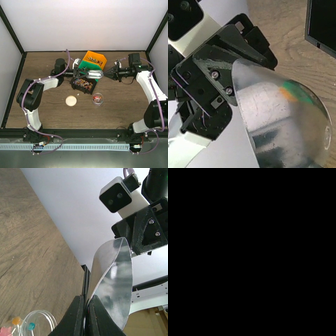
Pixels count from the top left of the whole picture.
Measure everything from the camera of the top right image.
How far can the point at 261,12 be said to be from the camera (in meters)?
0.674

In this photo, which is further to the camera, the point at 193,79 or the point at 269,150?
the point at 193,79

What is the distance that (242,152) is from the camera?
86.8cm

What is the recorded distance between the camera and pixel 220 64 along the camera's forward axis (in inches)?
8.29

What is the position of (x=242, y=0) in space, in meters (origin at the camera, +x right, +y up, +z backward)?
(-0.029, 0.267, -0.796)

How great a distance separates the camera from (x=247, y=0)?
0.758m

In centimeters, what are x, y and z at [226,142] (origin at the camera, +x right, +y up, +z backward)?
(-8.9, -20.5, -84.1)

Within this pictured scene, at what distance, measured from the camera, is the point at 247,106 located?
0.104m

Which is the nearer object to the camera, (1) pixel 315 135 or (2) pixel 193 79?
(1) pixel 315 135

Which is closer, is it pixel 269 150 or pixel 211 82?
pixel 269 150

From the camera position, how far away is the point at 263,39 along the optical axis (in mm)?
272

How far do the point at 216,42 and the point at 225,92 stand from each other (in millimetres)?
49

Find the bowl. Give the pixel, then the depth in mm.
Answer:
(281, 120), 100 mm

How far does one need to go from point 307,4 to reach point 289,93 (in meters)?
0.250

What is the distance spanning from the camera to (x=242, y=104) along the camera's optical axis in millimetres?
105

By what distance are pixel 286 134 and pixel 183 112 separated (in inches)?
11.47

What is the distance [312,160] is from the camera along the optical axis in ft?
0.338
